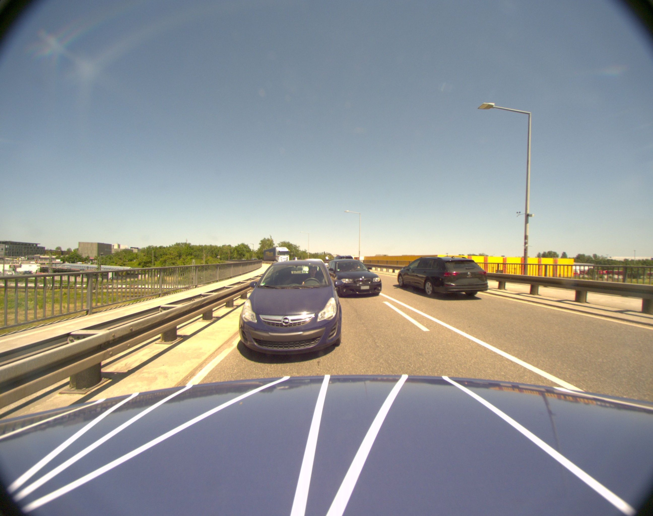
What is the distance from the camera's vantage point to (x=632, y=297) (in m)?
5.26

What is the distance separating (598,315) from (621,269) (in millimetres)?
3697

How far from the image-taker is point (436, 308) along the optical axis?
283 inches

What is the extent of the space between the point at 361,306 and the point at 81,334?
6709 millimetres

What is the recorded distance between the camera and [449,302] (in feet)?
25.6

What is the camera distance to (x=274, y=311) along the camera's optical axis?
11.5ft

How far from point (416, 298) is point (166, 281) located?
9.08m

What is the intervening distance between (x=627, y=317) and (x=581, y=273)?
425 centimetres

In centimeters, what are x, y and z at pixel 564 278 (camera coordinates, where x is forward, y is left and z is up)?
(929, -960, -71)

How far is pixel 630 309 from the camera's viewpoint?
6.32 m

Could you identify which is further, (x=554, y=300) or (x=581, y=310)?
(x=554, y=300)

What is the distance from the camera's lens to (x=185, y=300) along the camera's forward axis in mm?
7828

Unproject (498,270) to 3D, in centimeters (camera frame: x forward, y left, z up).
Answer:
(1249, -931, -56)

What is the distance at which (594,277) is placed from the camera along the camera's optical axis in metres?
8.45

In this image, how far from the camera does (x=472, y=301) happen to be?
8.11m

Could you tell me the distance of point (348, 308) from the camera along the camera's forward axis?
24.3 feet

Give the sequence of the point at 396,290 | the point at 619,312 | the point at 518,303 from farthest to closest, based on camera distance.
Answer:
the point at 396,290 > the point at 518,303 > the point at 619,312

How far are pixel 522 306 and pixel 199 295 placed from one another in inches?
437

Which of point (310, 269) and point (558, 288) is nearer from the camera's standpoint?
point (310, 269)

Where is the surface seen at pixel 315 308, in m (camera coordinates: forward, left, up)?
(3.66, 0.20, -0.77)

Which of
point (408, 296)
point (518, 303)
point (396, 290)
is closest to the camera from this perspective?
point (518, 303)

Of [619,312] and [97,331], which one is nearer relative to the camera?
[97,331]

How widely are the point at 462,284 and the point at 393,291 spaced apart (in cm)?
404
